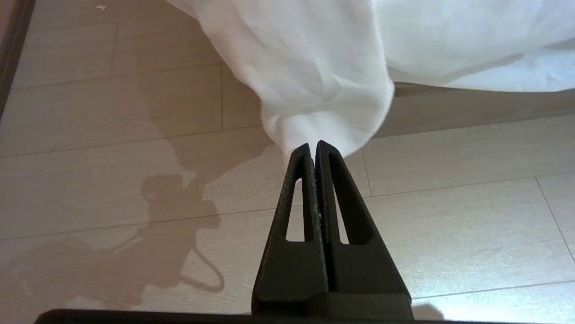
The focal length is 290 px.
- the spot at pixel (193, 266) camera distance: 0.59m.
- the spot at pixel (134, 100) range from camera: 0.73m.
- distance camera to the spot at pixel (518, 206): 0.60m.
- the spot at pixel (99, 305) depth estimate: 0.58m.
- the spot at pixel (133, 281) depth: 0.59m.
